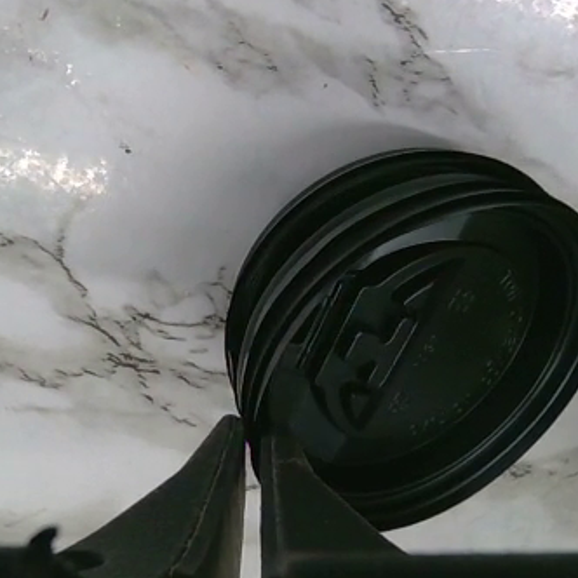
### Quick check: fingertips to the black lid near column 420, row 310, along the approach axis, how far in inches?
1.1

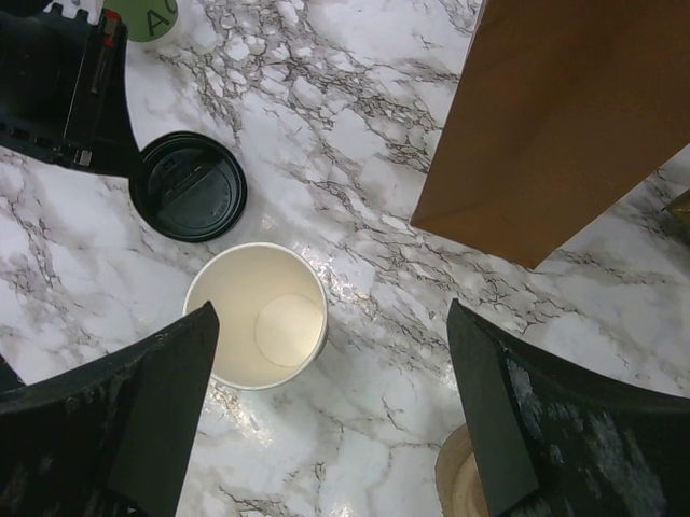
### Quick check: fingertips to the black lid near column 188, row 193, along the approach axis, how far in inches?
8.0

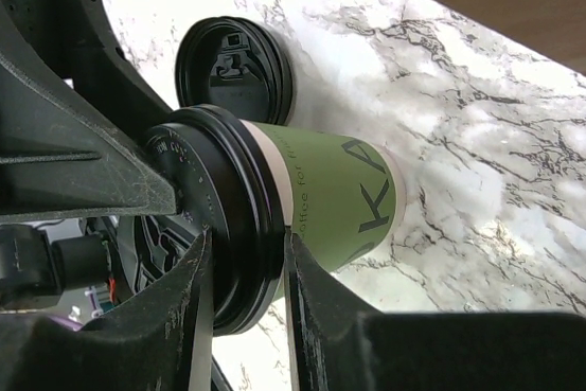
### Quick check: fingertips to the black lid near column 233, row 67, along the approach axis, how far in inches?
6.4

